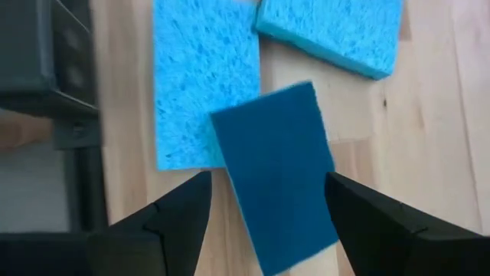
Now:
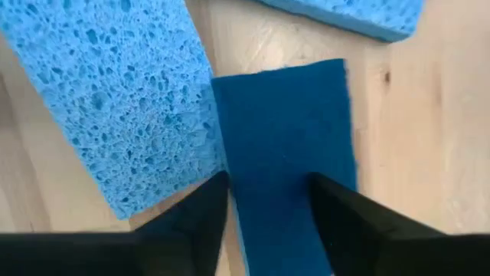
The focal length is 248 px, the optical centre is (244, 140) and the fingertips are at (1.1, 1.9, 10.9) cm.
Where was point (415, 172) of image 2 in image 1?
[410, 174]
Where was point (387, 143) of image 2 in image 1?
[388, 150]
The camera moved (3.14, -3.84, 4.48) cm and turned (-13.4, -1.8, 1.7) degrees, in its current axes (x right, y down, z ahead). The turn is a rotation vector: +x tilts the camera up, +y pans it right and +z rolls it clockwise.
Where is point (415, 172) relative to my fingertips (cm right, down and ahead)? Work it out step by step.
Same point in image 1: (410, 174)
Lens distortion: small
Corrected for the turn = (410, 174) rotated by (13.4, 1.8, -1.7) degrees = (421, 111)
Shift in y = 111 - 172 = -61 px
Pixels from centre = 111 - 140 = -29 px
Depth = (focal length * move down - pixels from centre * move ahead) / shift = (248 * (-3.84) - (-29) * 4.48) / (-61) = (-952.32 - (-129.92)) / (-61) = -822.4 / (-61) = 13.5 cm
Right of the camera = (x - centre x) * depth / focal length = (415 - 244) * 13.5 / 248 = 9.3 cm
Down from the camera = (y - centre y) * depth / focal length = (172 - 140) * 13.5 / 248 = 1.7 cm
Offset = (right, down, depth) - fingertips = (9.3, 1.7, 13.5) - (1.1, 1.9, 10.9) = (8.2, -0.2, 2.6) cm
Between the fingers? no
